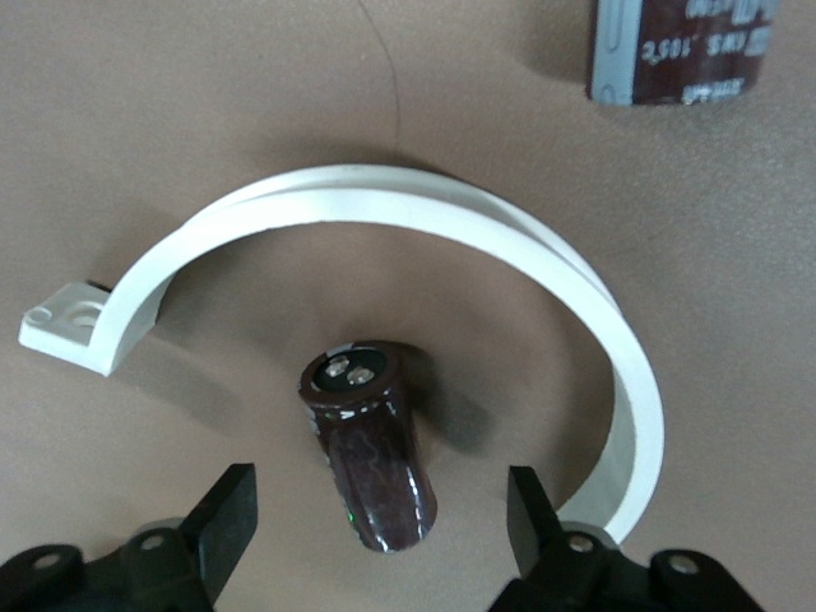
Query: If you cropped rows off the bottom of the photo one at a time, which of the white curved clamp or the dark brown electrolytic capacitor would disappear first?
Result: the dark brown electrolytic capacitor
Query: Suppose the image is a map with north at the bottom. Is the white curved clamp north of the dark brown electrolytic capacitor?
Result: no
